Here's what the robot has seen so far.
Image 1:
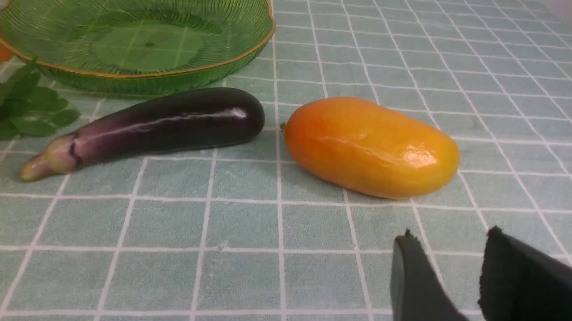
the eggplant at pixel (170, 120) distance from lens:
29 cm.
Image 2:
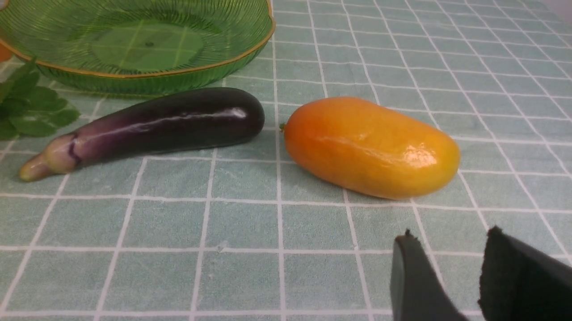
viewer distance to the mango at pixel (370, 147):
26 cm.
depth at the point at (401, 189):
27 cm.
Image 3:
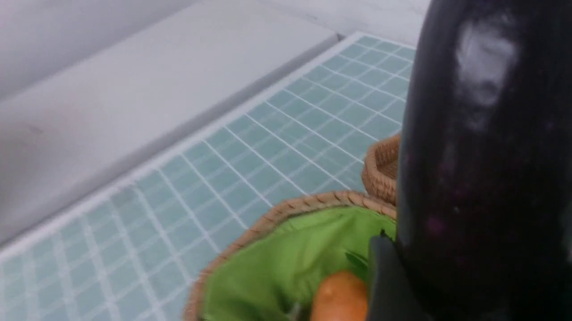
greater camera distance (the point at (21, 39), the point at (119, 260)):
The point at (21, 39).
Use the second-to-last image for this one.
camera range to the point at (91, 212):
26 cm.
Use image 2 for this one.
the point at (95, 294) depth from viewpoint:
22 cm.
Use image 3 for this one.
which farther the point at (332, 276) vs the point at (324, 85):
The point at (324, 85).
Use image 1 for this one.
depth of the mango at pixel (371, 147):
26 cm.
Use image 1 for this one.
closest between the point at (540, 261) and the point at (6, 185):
The point at (540, 261).
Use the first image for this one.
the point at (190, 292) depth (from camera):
23 cm.
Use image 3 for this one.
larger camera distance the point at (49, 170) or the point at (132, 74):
The point at (132, 74).
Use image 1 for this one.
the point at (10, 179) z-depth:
27 cm.
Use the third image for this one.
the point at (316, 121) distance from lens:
63 cm.
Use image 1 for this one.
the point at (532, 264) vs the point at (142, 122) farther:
The point at (142, 122).
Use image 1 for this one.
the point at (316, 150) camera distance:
27 cm.
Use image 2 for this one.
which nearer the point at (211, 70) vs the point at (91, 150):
The point at (91, 150).
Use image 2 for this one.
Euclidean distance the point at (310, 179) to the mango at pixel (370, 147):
6 cm.
